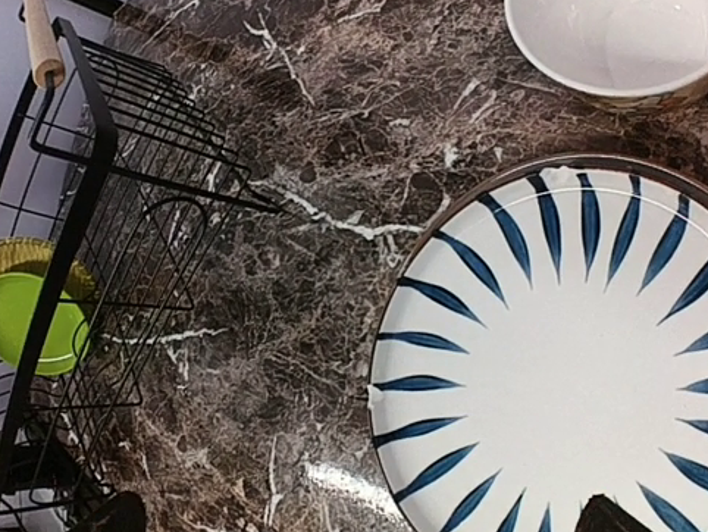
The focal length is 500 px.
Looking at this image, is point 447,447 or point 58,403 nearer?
point 447,447

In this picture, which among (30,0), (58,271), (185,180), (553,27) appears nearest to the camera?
(553,27)

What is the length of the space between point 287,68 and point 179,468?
0.36 meters

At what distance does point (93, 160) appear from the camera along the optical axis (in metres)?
0.25

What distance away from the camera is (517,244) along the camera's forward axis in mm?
231

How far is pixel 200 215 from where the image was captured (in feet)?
1.43

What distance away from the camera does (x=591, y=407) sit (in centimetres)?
19.7

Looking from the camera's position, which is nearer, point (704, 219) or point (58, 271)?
point (704, 219)

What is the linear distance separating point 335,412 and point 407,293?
10.2 cm

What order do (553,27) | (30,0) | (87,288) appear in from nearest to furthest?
(553,27) < (30,0) < (87,288)

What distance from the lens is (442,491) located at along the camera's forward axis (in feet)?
0.76

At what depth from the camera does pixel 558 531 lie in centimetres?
19.2

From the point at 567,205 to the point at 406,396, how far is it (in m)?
0.12

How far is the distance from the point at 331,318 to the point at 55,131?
27.97 inches

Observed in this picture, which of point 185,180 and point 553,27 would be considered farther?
point 185,180

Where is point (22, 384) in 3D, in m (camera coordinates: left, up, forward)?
(0.234, -0.082, 0.296)

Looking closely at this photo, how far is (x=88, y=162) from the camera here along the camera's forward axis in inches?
9.70

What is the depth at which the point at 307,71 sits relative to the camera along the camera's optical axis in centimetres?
37.9

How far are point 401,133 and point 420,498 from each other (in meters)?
0.22

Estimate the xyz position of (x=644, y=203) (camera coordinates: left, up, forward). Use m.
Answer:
(-0.126, 0.028, 0.193)

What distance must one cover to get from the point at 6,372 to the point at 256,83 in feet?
2.20

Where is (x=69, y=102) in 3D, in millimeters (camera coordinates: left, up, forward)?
(501, 290, 760)

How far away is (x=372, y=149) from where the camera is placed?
32.4cm
